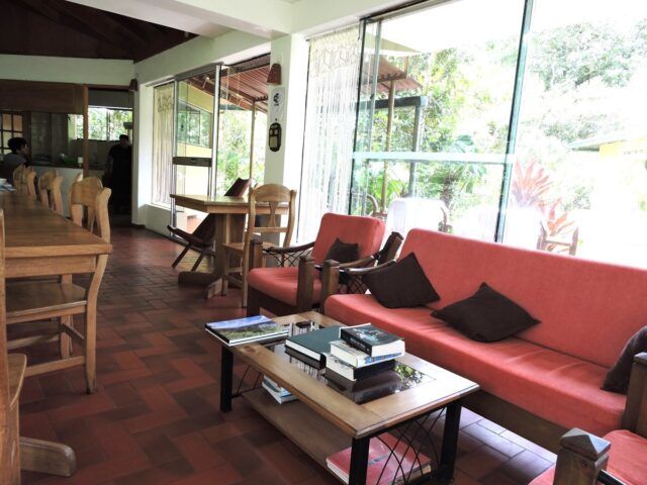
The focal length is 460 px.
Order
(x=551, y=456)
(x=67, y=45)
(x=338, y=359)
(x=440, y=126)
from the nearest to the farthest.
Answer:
(x=338, y=359)
(x=551, y=456)
(x=440, y=126)
(x=67, y=45)

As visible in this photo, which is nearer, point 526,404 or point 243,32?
point 526,404

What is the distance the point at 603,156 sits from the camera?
2.67m

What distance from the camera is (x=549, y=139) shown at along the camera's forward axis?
2.87 metres

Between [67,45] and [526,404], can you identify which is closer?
[526,404]

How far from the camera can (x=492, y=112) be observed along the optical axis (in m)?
3.11

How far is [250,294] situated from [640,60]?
8.80 ft

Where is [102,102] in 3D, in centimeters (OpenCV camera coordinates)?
(-470, -298, 988)

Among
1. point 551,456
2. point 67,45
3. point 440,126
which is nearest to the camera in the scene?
point 551,456

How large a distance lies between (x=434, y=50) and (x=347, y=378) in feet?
9.19

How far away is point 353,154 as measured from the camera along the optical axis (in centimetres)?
407

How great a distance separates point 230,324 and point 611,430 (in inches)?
58.4

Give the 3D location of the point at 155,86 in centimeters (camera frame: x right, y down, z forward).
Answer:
(-275, -255, 758)

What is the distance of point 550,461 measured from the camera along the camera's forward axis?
6.34 feet

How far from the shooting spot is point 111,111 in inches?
396

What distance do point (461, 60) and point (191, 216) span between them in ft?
17.0

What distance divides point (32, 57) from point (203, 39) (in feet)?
13.2

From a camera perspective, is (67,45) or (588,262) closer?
(588,262)

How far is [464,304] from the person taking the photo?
2.25m

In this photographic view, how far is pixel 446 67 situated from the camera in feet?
11.3

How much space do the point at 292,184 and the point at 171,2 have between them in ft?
6.13

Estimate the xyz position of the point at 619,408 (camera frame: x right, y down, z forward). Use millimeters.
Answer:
(943, 531, 1482)

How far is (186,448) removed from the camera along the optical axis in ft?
6.03
